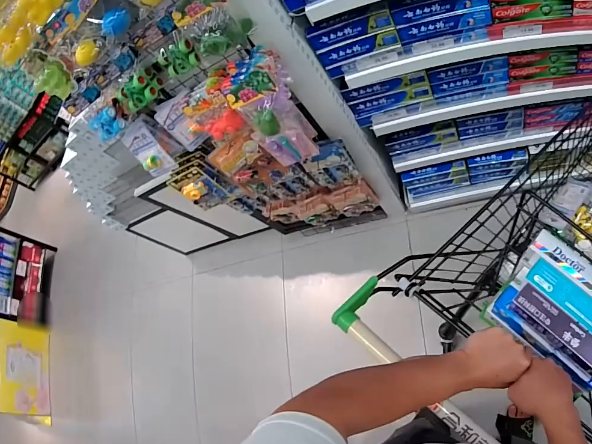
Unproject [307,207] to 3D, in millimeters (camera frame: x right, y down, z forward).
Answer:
(42, -53, 1329)

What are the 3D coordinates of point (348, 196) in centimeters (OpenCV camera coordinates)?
(17.7, -8.7, 124.1)

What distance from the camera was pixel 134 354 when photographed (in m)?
1.999

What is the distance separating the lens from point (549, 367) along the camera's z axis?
369 millimetres

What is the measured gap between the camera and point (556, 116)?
912 millimetres

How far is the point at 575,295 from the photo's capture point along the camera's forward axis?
414mm

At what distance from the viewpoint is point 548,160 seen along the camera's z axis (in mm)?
918

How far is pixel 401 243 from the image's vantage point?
1463 mm

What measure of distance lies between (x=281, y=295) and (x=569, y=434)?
1.437 metres

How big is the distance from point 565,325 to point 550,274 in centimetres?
8.1

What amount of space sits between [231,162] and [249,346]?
3.309 feet

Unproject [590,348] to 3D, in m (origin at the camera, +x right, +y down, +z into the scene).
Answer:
(0.401, 0.168, 0.367)

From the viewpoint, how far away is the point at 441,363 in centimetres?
41.6

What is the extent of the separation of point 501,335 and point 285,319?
4.144 ft

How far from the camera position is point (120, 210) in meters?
1.503

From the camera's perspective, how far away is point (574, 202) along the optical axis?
76.0 cm
